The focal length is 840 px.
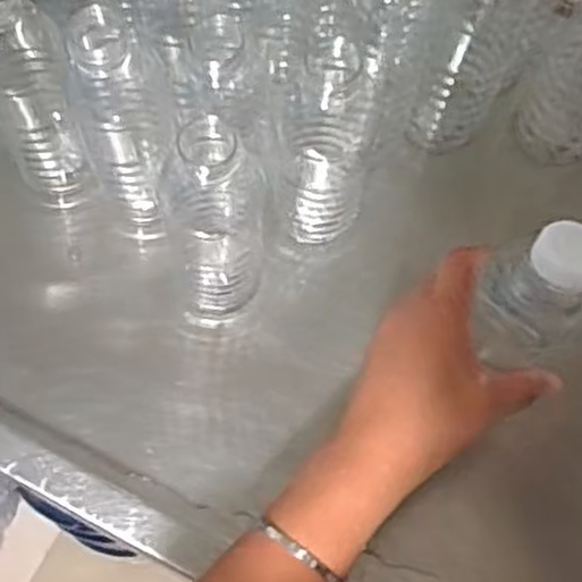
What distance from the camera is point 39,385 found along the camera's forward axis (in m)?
0.534

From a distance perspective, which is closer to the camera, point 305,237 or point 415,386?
point 415,386

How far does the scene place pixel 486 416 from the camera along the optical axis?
0.418 metres

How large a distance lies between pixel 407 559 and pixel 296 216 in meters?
0.223

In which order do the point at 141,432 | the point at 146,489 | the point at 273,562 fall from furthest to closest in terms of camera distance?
1. the point at 141,432
2. the point at 146,489
3. the point at 273,562

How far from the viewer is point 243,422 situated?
0.507 metres

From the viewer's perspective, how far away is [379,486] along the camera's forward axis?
1.305ft

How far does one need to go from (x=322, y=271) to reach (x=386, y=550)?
18.1 cm

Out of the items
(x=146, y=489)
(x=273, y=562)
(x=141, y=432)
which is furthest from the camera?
(x=141, y=432)

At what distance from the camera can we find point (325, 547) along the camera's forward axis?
38.7 cm

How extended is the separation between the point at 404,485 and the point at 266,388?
0.476 ft

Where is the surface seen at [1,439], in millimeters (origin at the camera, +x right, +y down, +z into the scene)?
(-172, 89, 488)

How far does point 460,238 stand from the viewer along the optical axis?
0.686m

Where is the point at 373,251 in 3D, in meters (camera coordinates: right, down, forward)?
(0.055, -0.026, 0.570)

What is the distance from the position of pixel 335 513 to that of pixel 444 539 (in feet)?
0.411

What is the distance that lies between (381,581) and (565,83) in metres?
0.335

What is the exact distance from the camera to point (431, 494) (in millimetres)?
504

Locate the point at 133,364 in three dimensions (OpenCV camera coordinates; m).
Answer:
(-0.109, 0.051, 0.575)

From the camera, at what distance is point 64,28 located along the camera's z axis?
0.472 meters

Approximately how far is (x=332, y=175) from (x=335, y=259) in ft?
0.181

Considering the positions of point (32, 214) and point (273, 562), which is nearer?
point (273, 562)

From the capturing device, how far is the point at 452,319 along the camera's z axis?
42.0 centimetres
